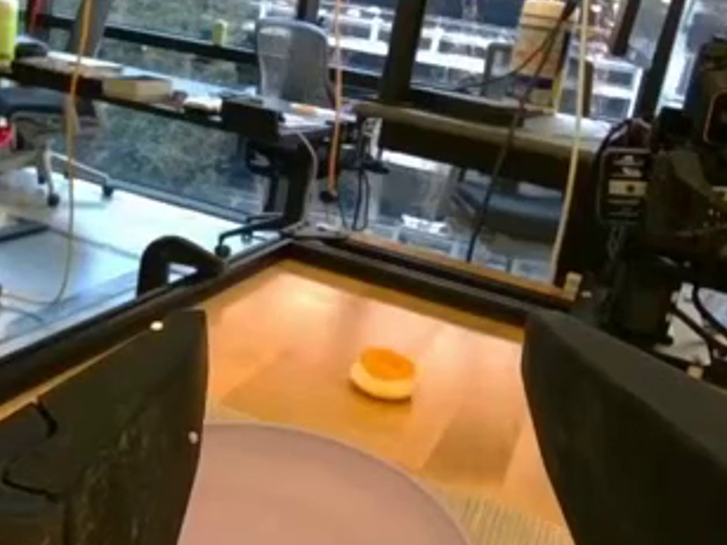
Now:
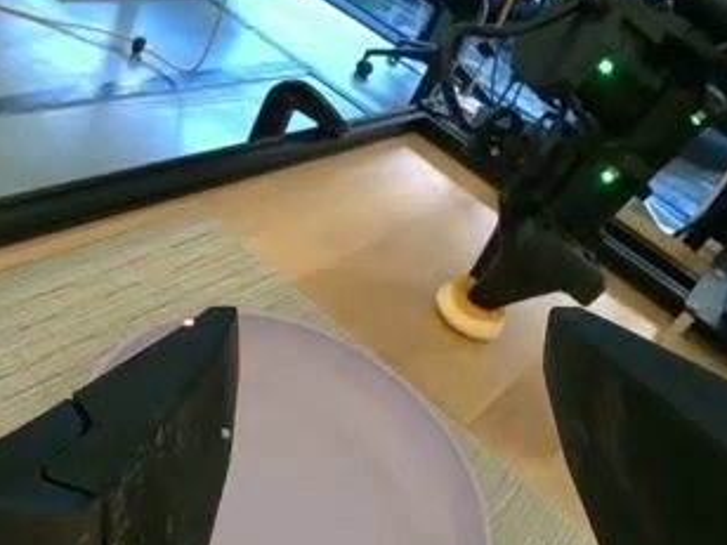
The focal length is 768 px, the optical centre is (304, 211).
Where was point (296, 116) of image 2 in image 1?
[174, 268]
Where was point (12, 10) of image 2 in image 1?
out of view
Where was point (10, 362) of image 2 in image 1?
out of view
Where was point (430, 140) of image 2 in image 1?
[303, 261]
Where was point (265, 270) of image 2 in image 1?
hidden
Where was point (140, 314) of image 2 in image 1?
hidden
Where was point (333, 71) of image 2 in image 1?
hidden
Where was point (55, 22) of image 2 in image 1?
out of view
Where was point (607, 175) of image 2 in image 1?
moved
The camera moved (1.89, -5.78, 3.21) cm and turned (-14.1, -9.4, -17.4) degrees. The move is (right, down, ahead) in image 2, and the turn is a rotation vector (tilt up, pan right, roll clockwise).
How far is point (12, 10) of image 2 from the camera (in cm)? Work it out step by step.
Match in image 1: out of view, so can't triangulate
Depth ≈ 269.3 cm
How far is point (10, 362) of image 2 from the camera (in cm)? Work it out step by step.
Match in image 1: out of view, so can't triangulate
Depth ≈ 36.3 cm
